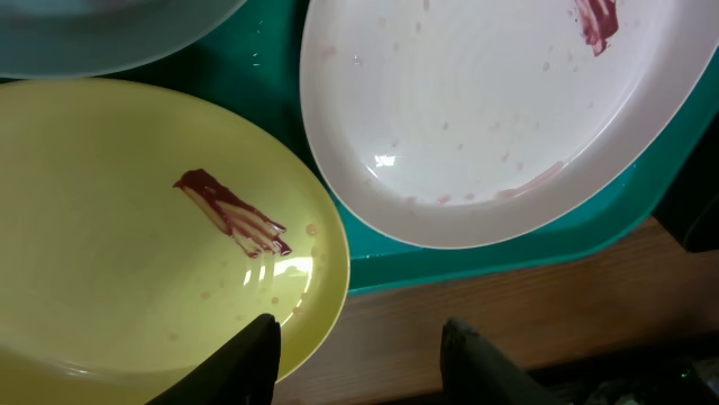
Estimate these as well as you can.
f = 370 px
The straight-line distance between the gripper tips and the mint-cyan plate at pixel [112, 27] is 12.4 cm.
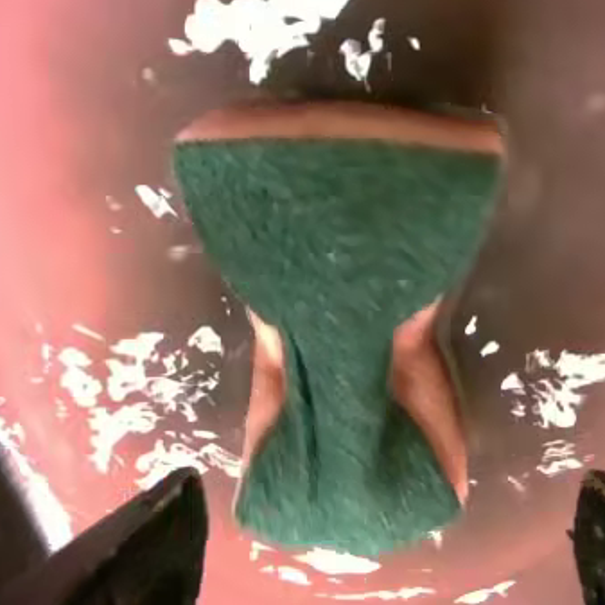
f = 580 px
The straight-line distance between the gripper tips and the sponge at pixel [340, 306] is 3.3 cm.
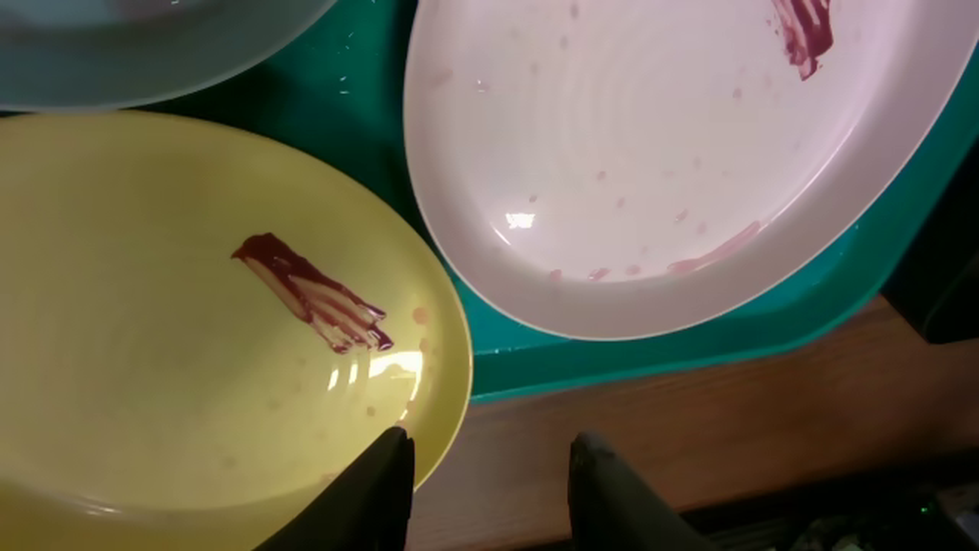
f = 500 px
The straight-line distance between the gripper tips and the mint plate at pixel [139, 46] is 12.5 cm.
